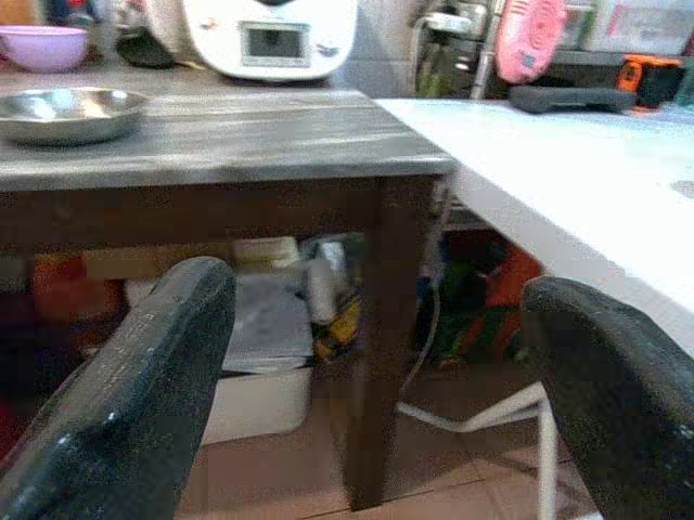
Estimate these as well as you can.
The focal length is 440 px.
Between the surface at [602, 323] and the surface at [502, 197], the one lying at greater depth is the surface at [502, 197].
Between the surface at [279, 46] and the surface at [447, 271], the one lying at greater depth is the surface at [447, 271].
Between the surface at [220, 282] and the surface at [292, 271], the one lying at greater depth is the surface at [292, 271].
